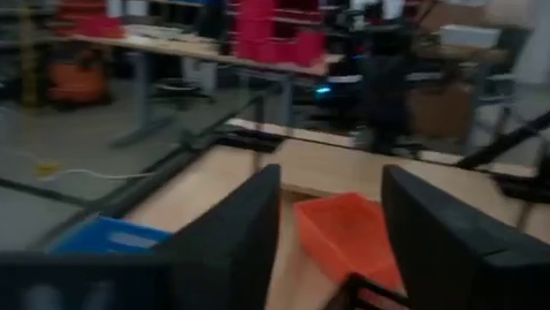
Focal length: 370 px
Which side of the frame should the arm head for if it wants to avoid the blue basket at (108, 236): left or right? Answer in JSON.
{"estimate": "right"}
Which direction of camera yaw, left or right, would bring the black basket at (364, 304) closer to the middle of the image? Answer in JSON.
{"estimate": "right"}
Which side of the image centre is crowded by the blue basket at (108, 236), right or left? Answer in JSON.
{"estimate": "left"}
